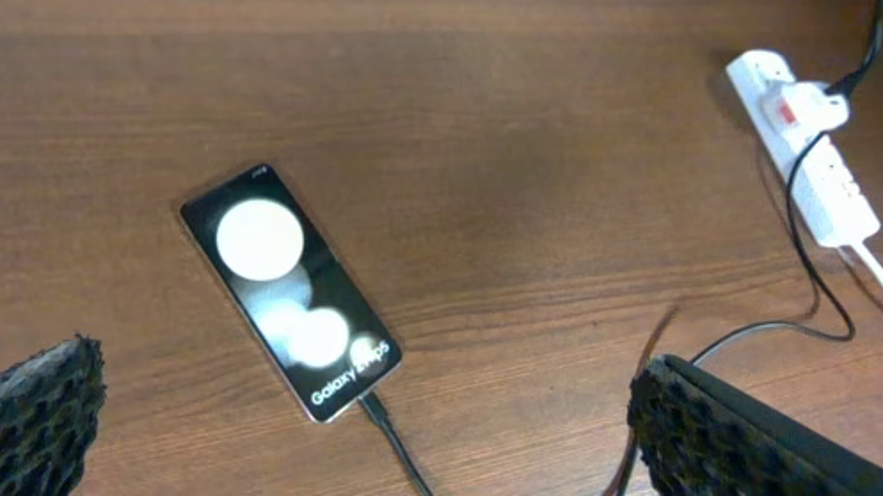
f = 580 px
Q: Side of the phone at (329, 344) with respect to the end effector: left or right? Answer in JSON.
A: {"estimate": "left"}
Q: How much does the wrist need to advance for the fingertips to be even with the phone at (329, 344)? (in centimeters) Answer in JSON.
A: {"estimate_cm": 21.1}
